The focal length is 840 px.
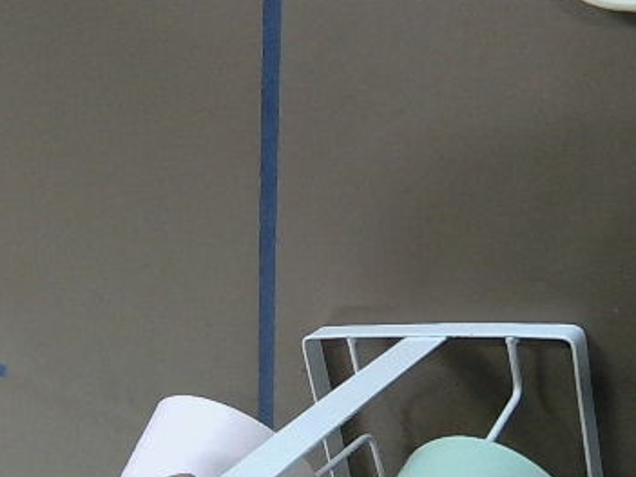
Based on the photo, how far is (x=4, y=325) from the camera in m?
0.54

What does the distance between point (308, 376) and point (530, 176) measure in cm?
15.4

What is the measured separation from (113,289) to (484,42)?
25.6cm

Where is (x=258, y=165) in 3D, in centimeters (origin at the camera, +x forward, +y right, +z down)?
(40.6, -2.8, -3.4)

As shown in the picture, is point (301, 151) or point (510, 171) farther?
point (301, 151)

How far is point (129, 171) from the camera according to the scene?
451mm

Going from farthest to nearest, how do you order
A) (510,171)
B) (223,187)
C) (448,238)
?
(223,187) → (448,238) → (510,171)

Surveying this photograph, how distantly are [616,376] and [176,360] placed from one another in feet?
0.79

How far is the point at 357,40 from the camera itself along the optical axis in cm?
36.2

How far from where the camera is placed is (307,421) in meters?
0.29

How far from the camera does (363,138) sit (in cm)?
37.2

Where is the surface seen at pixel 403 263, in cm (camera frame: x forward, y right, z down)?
(37.6, 3.8, 1.1)

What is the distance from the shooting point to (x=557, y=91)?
0.32 meters

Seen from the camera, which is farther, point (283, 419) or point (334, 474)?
point (283, 419)

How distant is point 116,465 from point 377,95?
29.4 centimetres

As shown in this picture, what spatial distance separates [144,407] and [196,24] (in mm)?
221

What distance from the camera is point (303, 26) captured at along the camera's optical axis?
0.37m

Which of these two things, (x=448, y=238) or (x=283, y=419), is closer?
(x=448, y=238)

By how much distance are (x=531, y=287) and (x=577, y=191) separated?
45 millimetres

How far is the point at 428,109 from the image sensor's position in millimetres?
352

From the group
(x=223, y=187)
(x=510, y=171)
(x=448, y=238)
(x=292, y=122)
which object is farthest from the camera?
(x=223, y=187)

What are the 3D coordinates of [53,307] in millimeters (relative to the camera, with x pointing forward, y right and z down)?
(512, -159, 42)

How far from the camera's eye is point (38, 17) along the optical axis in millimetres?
459
